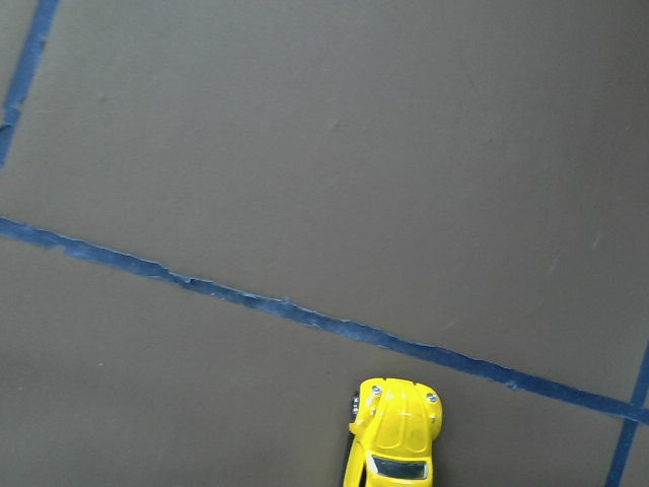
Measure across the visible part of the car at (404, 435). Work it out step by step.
Physical size ≈ 4.4 cm
Opposite edges: (349, 430), (434, 439)
Size in the image = sqrt((434 - 349)^2 + (439 - 430)^2) = 85 px
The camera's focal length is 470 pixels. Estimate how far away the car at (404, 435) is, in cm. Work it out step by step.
Depth = focal length * physical size / size in the image = 470 * 4.4 / 85 = 24.3 cm
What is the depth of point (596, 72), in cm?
28.6
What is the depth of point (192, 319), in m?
0.260
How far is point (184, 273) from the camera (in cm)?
25.9
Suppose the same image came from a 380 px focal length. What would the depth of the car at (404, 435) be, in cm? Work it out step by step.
Depth = focal length * physical size / size in the image = 380 * 4.4 / 85 = 19.7 cm
